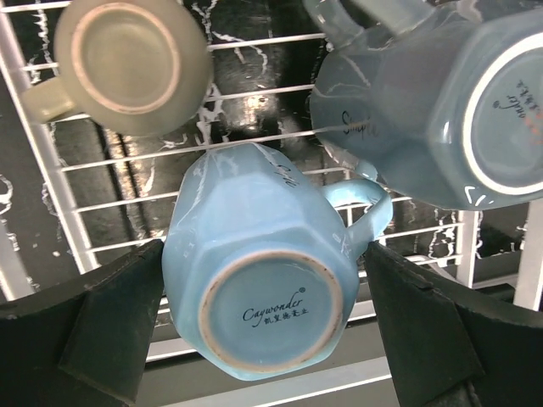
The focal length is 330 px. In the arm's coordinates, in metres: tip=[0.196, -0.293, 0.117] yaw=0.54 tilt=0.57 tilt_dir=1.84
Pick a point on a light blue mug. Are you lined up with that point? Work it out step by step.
Light blue mug: at (254, 279)
Spot straight below the gripper: (268, 249)
Offset right in the picture ≈ -0.013 m
Offset up in the picture ≈ 0.016 m (measured parallel to the ground, though from here the point appears below the landing spot)
Picture right, in the arm's axes = (cos(yaw), sin(yaw)) = (cos(0.54), sin(0.54)) = (0.858, 0.514)
Picture up, in the arm's axes = (-sin(yaw), cos(yaw)) = (-0.514, 0.858)
Move = offset right * picture right + offset up * picture up = -0.013 * (0.858, 0.514) + 0.016 * (-0.514, 0.858) = (-0.019, 0.007) m
New position = tip + move = (0.196, -0.293) + (-0.019, 0.007) = (0.177, -0.286) m
Distance to move = sqrt((-0.019)^2 + 0.007^2) = 0.02025 m
Lined up (within 0.02 m)? 0.02025 >= 0.02, so no
